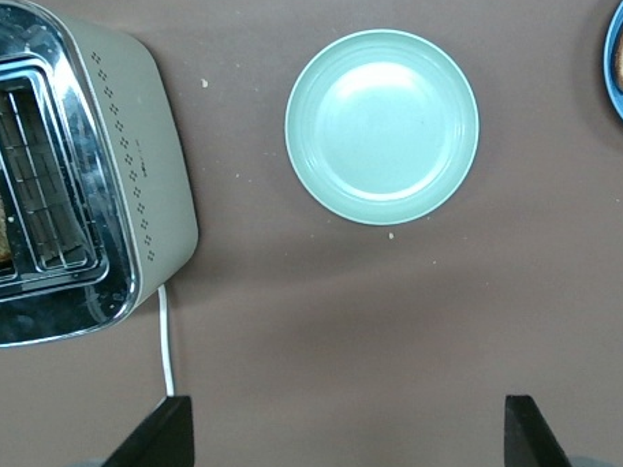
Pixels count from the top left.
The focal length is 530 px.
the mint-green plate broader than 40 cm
No
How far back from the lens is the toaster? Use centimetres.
That's 36.8 cm.
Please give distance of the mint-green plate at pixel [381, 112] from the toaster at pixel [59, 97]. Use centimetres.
Just about 29.6 cm.
